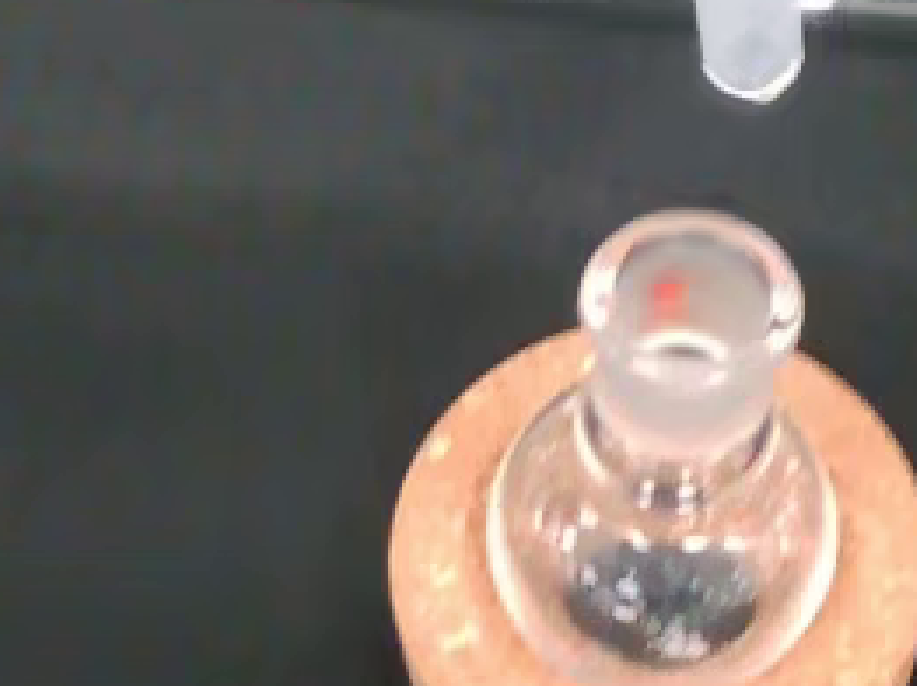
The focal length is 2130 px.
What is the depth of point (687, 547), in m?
0.287
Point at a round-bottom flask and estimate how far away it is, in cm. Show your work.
Position in the image: (659, 512)
Endpoints: (494, 484), (802, 435)
Size in pixels = √((802 - 494)² + (484 - 435)²) = 312 px
Real size ≈ 4.4 cm
Depth = focal length × real size / size in pixels = 2130 × 4.4 / 312 = 30.0 cm
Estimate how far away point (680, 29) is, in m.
0.384
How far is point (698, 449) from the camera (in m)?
0.271
